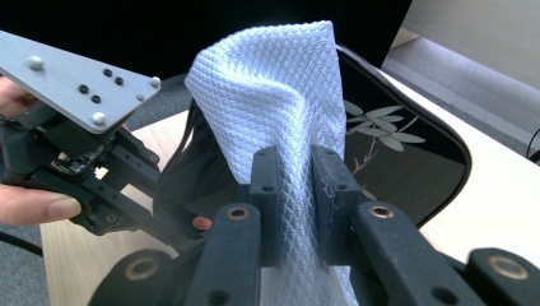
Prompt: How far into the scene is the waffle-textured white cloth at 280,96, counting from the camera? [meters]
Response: 0.098

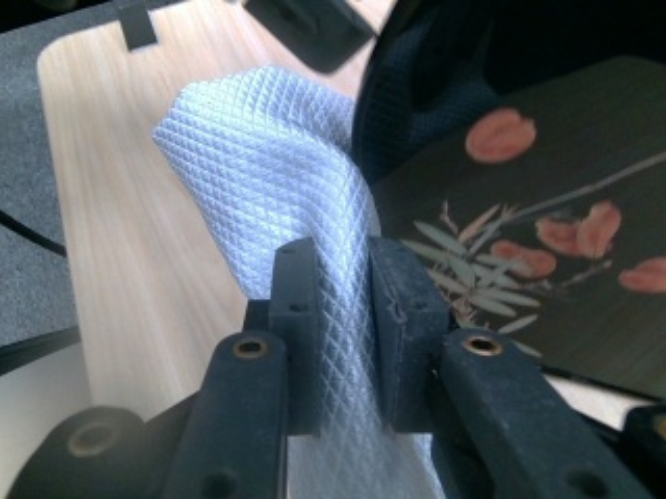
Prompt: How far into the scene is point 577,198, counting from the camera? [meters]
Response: 0.124

